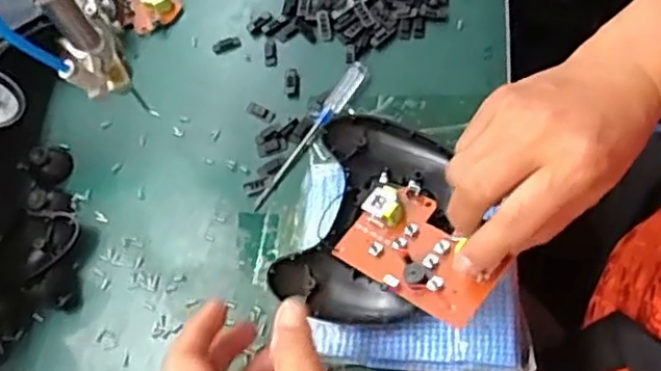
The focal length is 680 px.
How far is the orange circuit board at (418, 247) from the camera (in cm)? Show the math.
Opposite edges: (360, 208), (491, 292)
Real span ≈ 8.2 cm
Apparent span = √((491 − 360)² + (292 − 208)²) = 156 px
Depth = focal length × real span ÷ apparent span = 680 × 8.2 ÷ 156 = 35.7 cm
